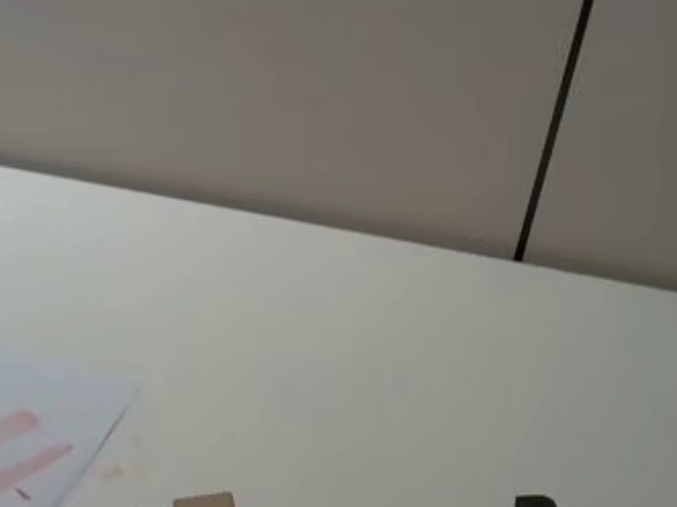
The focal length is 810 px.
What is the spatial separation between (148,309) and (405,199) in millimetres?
146

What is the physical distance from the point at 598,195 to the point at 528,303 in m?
0.064

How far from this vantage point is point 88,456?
30.4 cm

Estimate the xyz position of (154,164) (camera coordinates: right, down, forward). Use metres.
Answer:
(-0.102, -0.049, 0.450)

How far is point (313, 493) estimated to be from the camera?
0.304 meters

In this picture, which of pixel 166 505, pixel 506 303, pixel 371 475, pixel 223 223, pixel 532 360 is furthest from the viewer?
pixel 223 223

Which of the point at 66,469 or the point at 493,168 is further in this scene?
the point at 493,168

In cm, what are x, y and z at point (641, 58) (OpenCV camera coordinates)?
(13.2, -8.5, 36.2)

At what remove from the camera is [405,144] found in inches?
16.19

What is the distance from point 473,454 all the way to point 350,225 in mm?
163

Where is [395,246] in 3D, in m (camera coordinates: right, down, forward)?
(0.030, -0.003, 0.431)

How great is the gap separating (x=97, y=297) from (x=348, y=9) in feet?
0.584

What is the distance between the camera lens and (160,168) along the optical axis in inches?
17.76

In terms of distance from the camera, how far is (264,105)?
1.359ft

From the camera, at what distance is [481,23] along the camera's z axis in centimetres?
36.7

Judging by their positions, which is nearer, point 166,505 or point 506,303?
point 166,505

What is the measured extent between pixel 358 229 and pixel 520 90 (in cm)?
11.6

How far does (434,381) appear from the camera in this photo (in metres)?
0.359

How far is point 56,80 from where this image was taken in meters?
0.431

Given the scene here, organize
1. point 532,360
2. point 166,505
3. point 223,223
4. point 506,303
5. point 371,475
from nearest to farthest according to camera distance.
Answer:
1. point 166,505
2. point 371,475
3. point 532,360
4. point 506,303
5. point 223,223

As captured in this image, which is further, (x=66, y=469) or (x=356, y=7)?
(x=356, y=7)

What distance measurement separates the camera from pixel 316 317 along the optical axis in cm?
38.5

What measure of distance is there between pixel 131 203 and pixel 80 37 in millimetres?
88
